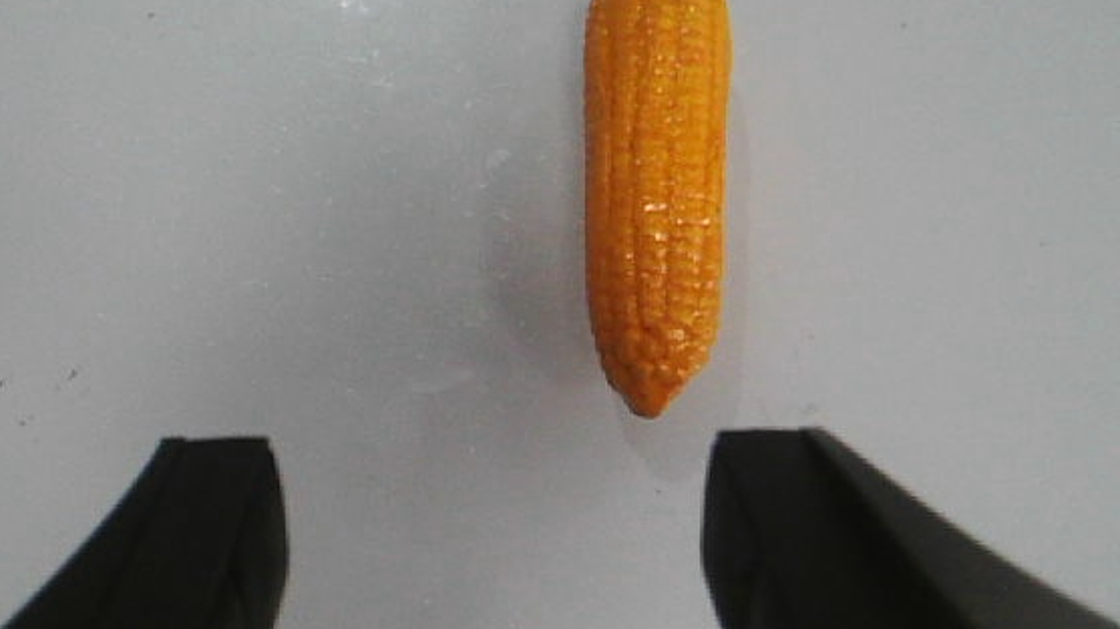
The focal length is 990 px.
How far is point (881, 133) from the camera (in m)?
0.318
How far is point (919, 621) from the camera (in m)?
0.080
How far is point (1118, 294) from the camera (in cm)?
30.0
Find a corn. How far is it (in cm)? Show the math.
Position in the image: (658, 39)
Endpoints: (586, 186), (722, 186)
Span in the image = 722 − 586 = 136 px
True span ≈ 3.8 cm
Depth = focal length × true span ÷ span in the image = 990 × 3.8 ÷ 136 = 27.7 cm
